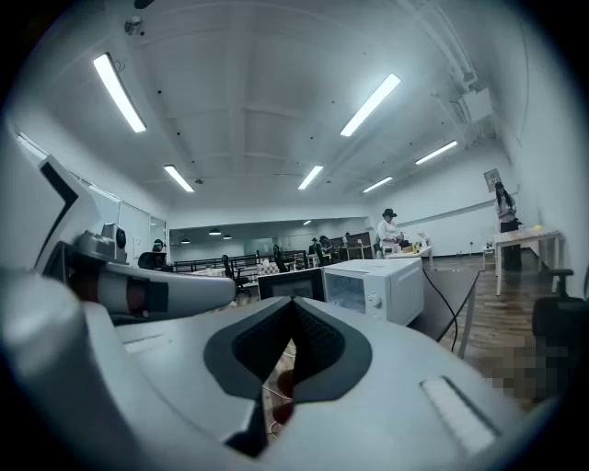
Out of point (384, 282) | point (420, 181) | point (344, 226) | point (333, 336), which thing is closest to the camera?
point (333, 336)

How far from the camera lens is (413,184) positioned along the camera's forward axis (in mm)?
4120

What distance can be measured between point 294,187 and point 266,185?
1.076m

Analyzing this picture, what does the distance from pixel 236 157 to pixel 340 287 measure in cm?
399.4

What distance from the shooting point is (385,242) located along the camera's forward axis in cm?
250.5

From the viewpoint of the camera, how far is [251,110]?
84.37 inches

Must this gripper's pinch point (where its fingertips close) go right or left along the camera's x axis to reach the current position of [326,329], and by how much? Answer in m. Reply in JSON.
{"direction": "right", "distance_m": 0.024}

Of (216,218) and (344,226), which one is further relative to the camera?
(344,226)

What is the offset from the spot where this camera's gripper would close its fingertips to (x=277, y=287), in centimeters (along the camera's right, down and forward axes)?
(-9.2, 24.8, 61.3)

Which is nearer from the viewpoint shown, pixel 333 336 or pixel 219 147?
pixel 333 336

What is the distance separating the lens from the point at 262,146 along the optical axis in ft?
10.557

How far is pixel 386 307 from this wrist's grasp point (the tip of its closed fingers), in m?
0.451

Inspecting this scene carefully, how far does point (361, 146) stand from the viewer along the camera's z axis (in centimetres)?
315.9

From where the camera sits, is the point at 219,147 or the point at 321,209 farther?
the point at 321,209

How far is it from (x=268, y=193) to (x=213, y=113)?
10.130 feet

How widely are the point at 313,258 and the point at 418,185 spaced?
4.829 metres

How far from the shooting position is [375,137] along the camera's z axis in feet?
9.247

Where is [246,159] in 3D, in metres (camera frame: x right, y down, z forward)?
(-1.419, -2.072, 3.616)

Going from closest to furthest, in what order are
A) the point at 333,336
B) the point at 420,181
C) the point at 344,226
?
1. the point at 333,336
2. the point at 420,181
3. the point at 344,226

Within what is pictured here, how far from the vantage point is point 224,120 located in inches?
86.80

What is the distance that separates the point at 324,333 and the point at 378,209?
676.7 centimetres

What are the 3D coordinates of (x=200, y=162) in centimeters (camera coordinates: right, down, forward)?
(-270.8, -197.1, 326.1)

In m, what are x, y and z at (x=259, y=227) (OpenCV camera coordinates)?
(-1.442, -0.163, 5.378)

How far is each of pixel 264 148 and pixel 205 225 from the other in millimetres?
3099

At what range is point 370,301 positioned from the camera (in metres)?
0.440

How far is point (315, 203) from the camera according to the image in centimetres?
537.3

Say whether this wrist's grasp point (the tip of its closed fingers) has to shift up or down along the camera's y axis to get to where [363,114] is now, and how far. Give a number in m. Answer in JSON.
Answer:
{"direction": "up", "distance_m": 1.793}
